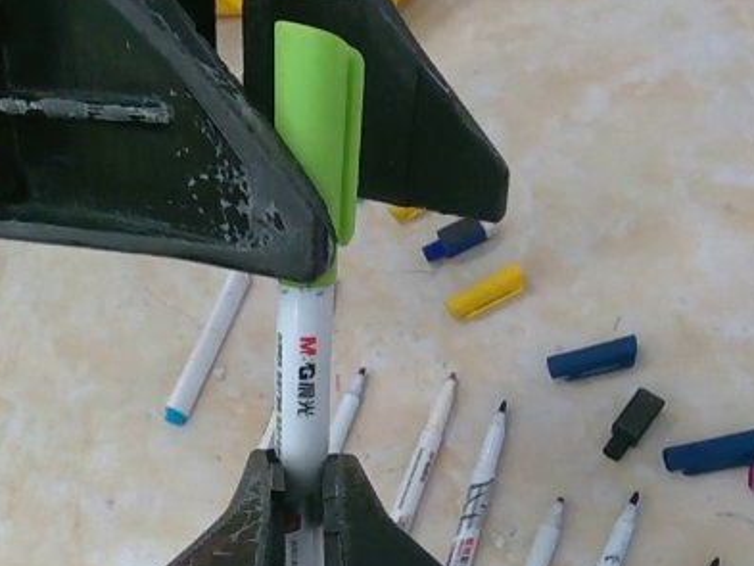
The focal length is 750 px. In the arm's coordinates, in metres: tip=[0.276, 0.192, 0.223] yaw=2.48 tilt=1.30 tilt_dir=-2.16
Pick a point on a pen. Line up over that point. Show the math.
Pen: at (478, 495)
Where the gripper would land: (316, 468)
Offset right in the image ~ 0.025 m
Offset up in the image ~ 0.043 m, after correcting for the viewing angle (in raw pixels, the point is below the landing spot)
Image right, in the arm's axes = (cos(yaw), sin(yaw)) = (cos(2.48), sin(2.48)) = (-0.789, 0.614)
Image up, in the arm's axes = (-sin(yaw), cos(yaw)) = (-0.614, -0.789)
Move = offset right * image right + offset up * image up = 0.025 * (-0.789, 0.614) + 0.043 * (-0.614, -0.789) = (-0.046, -0.019) m
New position = tip + move = (0.276, 0.192) + (-0.046, -0.019) = (0.230, 0.173) m
Distance to move = sqrt((-0.046)**2 + (-0.019)**2) = 0.050 m
Lined up to begin with (within 0.02 m)? 0.050 >= 0.02, so no
